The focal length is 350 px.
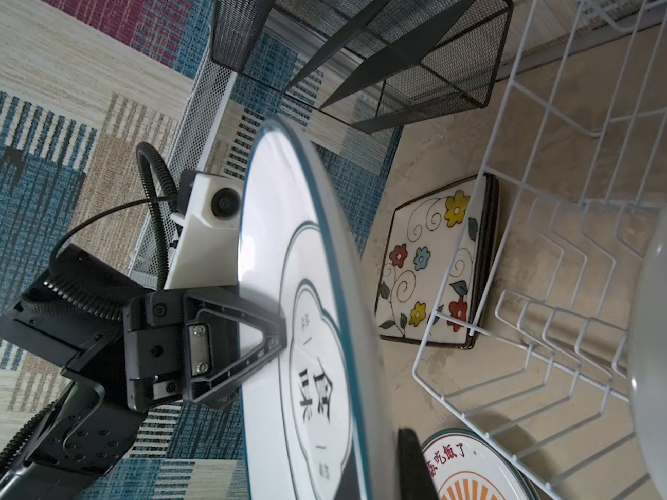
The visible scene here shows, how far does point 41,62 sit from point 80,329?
545 millimetres

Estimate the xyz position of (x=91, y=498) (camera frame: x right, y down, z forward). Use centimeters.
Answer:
(-45.2, 44.3, 73.3)

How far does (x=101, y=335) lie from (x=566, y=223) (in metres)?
0.43

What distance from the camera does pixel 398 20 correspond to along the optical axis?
1.749 ft

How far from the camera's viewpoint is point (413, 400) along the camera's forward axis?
493 millimetres

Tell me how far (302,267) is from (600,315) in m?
0.29

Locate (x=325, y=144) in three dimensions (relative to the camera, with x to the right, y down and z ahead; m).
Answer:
(-0.012, -0.217, 0.784)

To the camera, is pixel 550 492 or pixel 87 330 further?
pixel 87 330

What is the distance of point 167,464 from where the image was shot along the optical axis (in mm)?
774

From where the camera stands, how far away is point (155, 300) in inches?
9.04

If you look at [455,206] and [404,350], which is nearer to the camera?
[455,206]

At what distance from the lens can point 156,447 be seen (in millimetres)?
761

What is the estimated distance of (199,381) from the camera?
0.23m

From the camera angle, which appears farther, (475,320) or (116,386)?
(475,320)

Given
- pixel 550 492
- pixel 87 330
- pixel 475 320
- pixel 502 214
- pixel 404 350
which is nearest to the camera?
pixel 550 492

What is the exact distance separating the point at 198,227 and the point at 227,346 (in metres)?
0.08

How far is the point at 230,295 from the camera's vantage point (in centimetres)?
23.1

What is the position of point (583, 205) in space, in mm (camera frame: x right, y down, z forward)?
(266, -44, 333)

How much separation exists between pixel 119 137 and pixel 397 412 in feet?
2.09

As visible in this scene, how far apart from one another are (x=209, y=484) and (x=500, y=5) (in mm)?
988

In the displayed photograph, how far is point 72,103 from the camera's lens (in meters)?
0.64

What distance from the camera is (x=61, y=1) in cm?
61.7

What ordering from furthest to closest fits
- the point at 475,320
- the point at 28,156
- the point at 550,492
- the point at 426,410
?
the point at 28,156 → the point at 426,410 → the point at 475,320 → the point at 550,492
